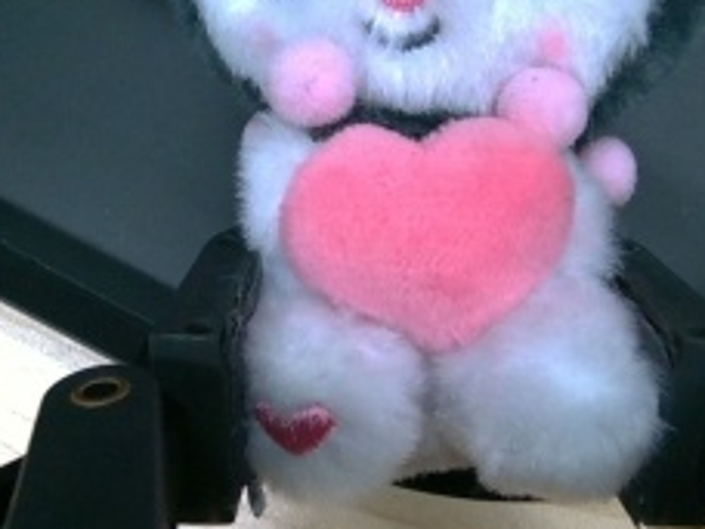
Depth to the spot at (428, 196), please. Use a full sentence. The spot at (428, 196) appears at a camera distance of 6.2 cm.
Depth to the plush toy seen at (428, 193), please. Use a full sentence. The plush toy seen at (428, 193) appears at a camera distance of 6.2 cm.
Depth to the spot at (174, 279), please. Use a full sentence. The spot at (174, 279) appears at a camera distance of 13.3 cm.
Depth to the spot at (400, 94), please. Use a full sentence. The spot at (400, 94) appears at a camera distance of 6.8 cm.
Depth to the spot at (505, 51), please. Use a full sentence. The spot at (505, 51) appears at a camera distance of 6.6 cm.
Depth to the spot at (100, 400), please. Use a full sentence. The spot at (100, 400) appears at a camera distance of 7.1 cm.
